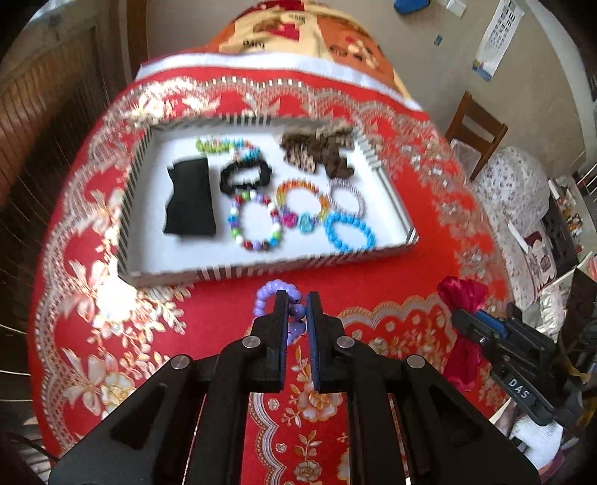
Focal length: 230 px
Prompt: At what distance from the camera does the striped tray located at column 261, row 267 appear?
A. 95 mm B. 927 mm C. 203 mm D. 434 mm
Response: C.

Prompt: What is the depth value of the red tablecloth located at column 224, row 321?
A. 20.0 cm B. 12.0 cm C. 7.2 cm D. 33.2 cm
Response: A.

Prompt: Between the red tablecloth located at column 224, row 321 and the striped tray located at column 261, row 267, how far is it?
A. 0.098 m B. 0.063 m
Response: B.

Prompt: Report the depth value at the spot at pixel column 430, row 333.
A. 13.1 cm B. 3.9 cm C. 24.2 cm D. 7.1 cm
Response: C.

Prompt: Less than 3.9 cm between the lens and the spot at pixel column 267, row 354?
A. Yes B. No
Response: B.

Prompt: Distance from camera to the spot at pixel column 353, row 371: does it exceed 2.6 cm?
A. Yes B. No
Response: A.

